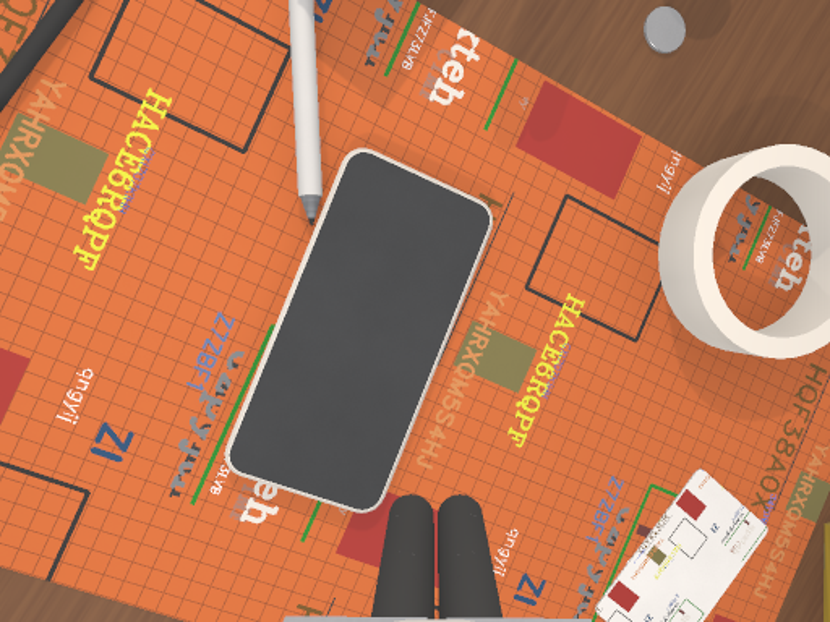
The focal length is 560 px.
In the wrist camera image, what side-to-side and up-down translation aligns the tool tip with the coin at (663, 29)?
10.4 centimetres to the right, 17.0 centimetres up

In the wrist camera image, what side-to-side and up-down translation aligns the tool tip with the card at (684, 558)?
12.3 centimetres to the right, 8.0 centimetres down

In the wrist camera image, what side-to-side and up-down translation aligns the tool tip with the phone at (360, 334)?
3.0 centimetres to the left, 3.5 centimetres up

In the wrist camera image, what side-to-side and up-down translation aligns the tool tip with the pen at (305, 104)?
5.0 centimetres to the left, 12.6 centimetres up

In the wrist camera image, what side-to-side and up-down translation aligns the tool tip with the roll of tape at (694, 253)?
11.1 centimetres to the right, 6.8 centimetres up

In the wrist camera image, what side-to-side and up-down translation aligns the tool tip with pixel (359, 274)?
3.1 centimetres to the left, 6.0 centimetres up

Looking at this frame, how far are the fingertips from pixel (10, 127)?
approx. 20.9 centimetres

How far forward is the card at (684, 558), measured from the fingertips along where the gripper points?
approx. 14.1 centimetres

